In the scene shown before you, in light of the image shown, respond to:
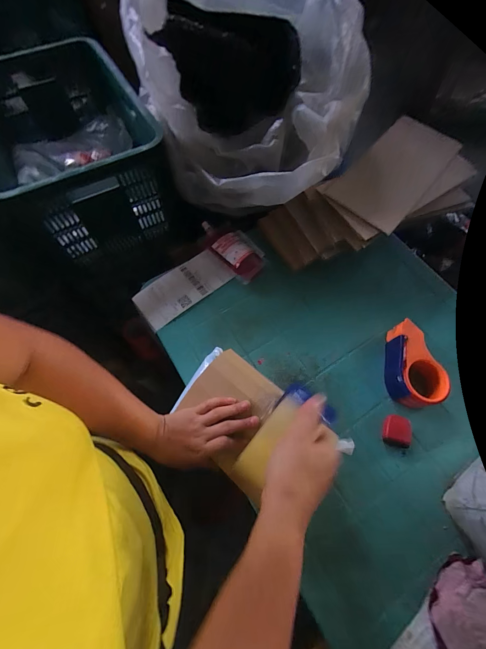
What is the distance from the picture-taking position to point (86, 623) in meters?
0.146

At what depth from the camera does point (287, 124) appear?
1.890 feet

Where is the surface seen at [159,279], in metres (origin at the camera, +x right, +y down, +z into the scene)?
(-0.184, -0.100, 0.642)

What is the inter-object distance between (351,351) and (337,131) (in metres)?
0.411

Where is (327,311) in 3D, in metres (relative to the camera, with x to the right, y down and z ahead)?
(0.183, -0.027, 0.627)

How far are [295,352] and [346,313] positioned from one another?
0.146 m

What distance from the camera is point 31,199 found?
546 millimetres

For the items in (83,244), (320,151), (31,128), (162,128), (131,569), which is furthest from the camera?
(31,128)

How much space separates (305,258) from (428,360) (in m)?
0.304

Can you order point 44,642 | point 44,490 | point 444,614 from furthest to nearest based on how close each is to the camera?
point 444,614
point 44,490
point 44,642

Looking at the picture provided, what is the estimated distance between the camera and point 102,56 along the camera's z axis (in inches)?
28.15

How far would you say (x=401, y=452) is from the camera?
1.681 ft

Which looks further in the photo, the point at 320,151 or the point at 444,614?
the point at 320,151

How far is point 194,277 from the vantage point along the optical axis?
64.7 cm

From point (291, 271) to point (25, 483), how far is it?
0.574 m

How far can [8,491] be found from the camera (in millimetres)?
146

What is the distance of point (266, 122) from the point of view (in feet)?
1.890

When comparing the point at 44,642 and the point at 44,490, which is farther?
the point at 44,490

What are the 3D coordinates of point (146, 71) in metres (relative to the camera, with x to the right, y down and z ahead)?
(-0.183, -0.478, 0.549)

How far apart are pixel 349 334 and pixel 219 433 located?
35.1cm

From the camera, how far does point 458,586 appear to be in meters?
0.422

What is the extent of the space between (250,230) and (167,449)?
513 millimetres

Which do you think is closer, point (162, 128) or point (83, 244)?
point (162, 128)
